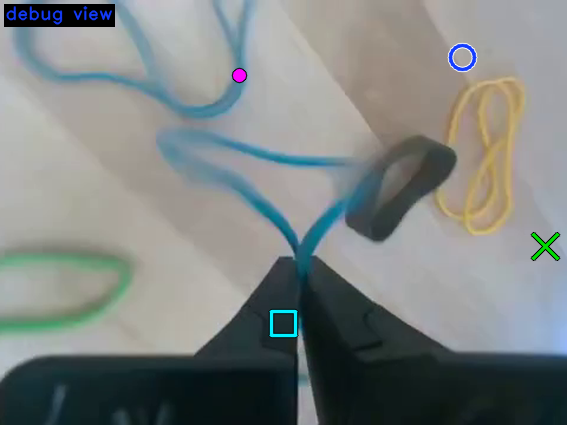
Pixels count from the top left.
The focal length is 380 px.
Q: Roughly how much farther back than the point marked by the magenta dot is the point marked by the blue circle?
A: About 24mm
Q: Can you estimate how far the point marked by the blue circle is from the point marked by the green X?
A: About 119mm
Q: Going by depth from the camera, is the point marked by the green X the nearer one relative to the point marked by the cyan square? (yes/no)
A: No
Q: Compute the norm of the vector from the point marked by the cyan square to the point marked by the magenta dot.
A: About 112mm
